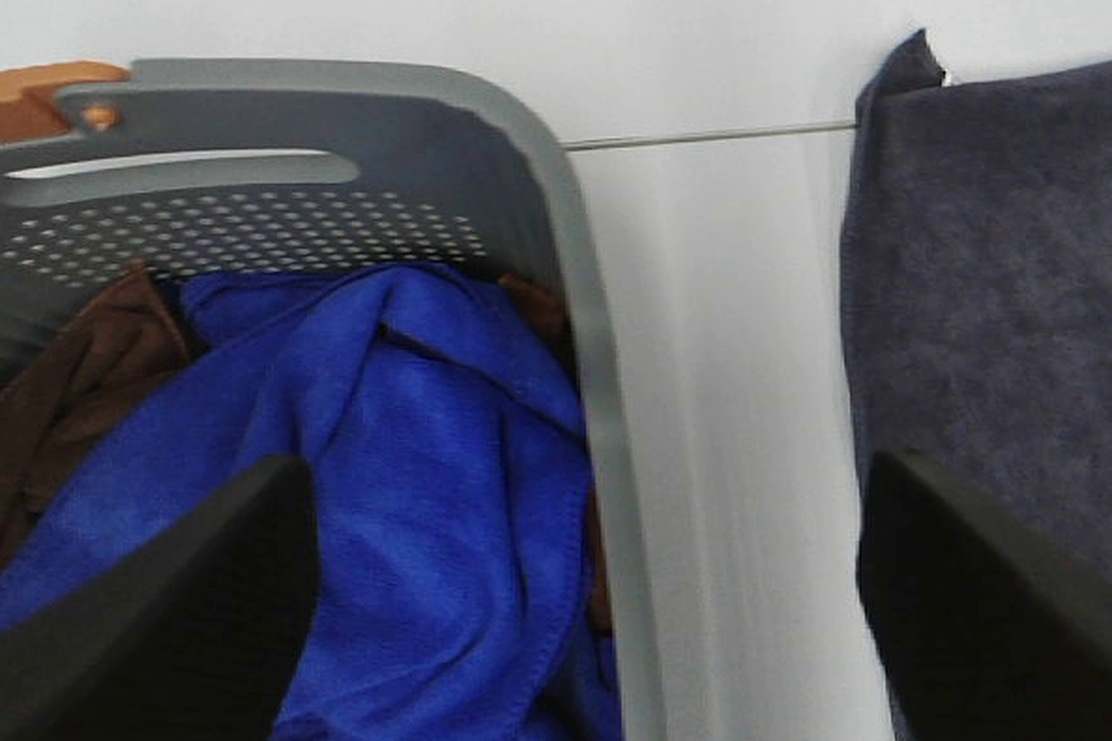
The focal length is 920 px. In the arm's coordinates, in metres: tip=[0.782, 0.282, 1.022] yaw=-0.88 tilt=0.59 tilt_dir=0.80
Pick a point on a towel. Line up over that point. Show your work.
Towel: pixel (1041, 302)
Where the gripper would land: (611, 502)
Offset right in the picture ≈ 0.191 m
Offset up in the picture ≈ 0.088 m
Picture right, in the arm's axes = (cos(yaw), sin(yaw)) = (cos(-0.88), sin(-0.88)) = (0.637, -0.771)
Picture up, in the arm's axes = (-sin(yaw), cos(yaw)) = (0.771, 0.637)
Move = offset right × picture right + offset up × picture up = 0.191 × (0.637, -0.771) + 0.088 × (0.771, 0.637) = (0.190, -0.091) m
New position = tip + move = (0.782, 0.282) + (0.190, -0.091) = (0.972, 0.191) m
Length of the move = √(0.190² + (-0.091)²) = 0.211 m
Lined up before moving (within 0.02 m)? 0.211 ≥ 0.02, so no
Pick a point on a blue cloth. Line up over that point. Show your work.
Blue cloth: pixel (405, 468)
Where the gripper would land: (611, 502)
Offset right in the picture ≈ -0.077 m
Offset up in the picture ≈ 0.010 m
Picture right, in the arm's axes = (cos(yaw), sin(yaw)) = (cos(-0.88), sin(-0.88)) = (0.637, -0.771)
Picture up, in the arm's axes = (-sin(yaw), cos(yaw)) = (0.771, 0.637)
Move = offset right × picture right + offset up × picture up = -0.077 × (0.637, -0.771) + 0.010 × (0.771, 0.637) = (-0.041, 0.066) m
New position = tip + move = (0.782, 0.282) + (-0.041, 0.066) = (0.741, 0.348) m
Length of the move = √((-0.041)² + 0.066²) = 0.078 m
Lined up before moving (within 0.02 m)? 0.078 ≥ 0.02, so no
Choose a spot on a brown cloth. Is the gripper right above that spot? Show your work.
Brown cloth: pixel (68, 393)
Where the gripper would land: (611, 502)
Offset right in the picture ≈ -0.215 m
Offset up in the picture ≈ 0.039 m
Picture right, in the arm's axes = (cos(yaw), sin(yaw)) = (cos(-0.88), sin(-0.88)) = (0.637, -0.771)
Picture up, in the arm's axes = (-sin(yaw), cos(yaw)) = (0.771, 0.637)
Move = offset right × picture right + offset up × picture up = -0.215 × (0.637, -0.771) + 0.039 × (0.771, 0.637) = (-0.107, 0.191) m
New position = tip + move = (0.782, 0.282) + (-0.107, 0.191) = (0.675, 0.473) m
Length of the move = √((-0.107)² + 0.191²) = 0.219 m
Lined up (within 0.02 m)? 0.219 ≥ 0.02, so no
